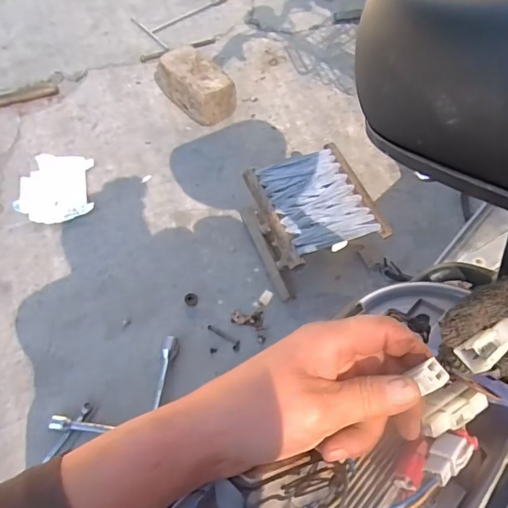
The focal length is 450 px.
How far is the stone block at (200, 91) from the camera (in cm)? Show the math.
Edge pixels: (163, 55), (230, 115)
Physical span ≈ 23.3 cm
Span in the image = √((230 − 163)² + (115 − 55)²) = 90 px
Distance = focal length × physical span / span in the image = 450 × 23.3 / 90 = 116.5 cm
